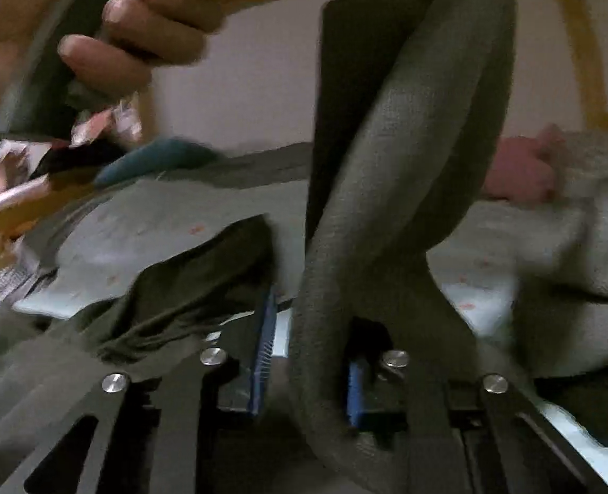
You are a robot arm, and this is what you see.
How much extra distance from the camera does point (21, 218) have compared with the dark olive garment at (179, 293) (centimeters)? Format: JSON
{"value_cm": 31.1}
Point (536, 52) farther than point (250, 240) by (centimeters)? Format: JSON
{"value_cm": 36.8}
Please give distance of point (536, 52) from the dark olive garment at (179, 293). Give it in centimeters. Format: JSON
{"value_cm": 140.5}
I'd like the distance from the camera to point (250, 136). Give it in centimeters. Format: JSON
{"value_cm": 123.3}
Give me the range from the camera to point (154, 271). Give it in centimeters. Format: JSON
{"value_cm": 43.7}
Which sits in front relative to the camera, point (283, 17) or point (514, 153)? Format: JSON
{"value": "point (514, 153)"}
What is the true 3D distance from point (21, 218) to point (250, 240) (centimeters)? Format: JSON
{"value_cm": 82.9}
